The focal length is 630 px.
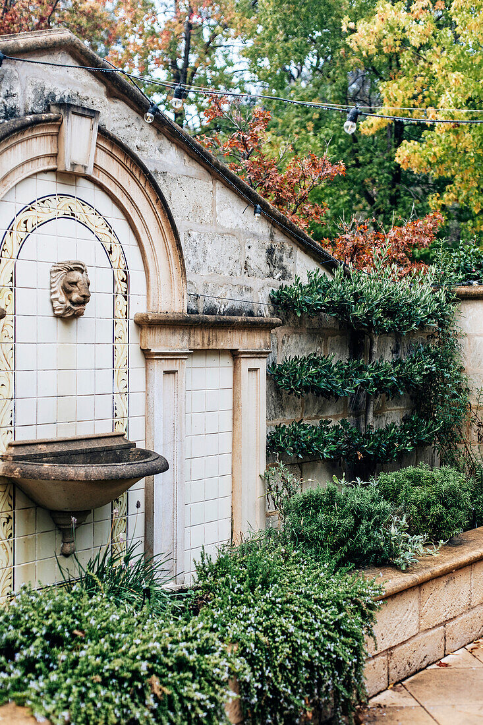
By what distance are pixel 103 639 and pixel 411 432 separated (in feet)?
13.6

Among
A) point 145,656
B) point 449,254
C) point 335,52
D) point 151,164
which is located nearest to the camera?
point 145,656

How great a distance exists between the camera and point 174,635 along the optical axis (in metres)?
2.77

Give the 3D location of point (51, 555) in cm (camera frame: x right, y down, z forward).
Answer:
(-110, 111, 363)

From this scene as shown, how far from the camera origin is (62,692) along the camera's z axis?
2270 millimetres

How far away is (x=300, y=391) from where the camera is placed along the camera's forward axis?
5.23 m

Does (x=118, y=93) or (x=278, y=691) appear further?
(x=118, y=93)

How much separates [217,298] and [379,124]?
23.4 ft

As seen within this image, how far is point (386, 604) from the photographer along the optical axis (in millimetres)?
3725

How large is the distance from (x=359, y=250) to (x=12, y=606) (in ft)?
19.6

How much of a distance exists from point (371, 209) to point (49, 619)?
39.7ft

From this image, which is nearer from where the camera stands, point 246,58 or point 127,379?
point 127,379

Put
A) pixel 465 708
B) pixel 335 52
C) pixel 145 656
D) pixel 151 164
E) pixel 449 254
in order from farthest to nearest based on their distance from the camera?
pixel 335 52 → pixel 449 254 → pixel 151 164 → pixel 465 708 → pixel 145 656

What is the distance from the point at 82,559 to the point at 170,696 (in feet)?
4.88

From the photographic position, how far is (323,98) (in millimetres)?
13570

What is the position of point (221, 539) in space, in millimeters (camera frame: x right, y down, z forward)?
(-147, 1313, 4680)

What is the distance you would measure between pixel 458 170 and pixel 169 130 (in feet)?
24.5

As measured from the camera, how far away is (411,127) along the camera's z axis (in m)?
13.0

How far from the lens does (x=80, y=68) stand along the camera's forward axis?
374 cm

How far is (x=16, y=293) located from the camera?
11.3 feet

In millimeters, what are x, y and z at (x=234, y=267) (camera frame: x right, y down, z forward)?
(-50, -715, 4770)

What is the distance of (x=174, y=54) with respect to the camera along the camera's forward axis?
1415cm
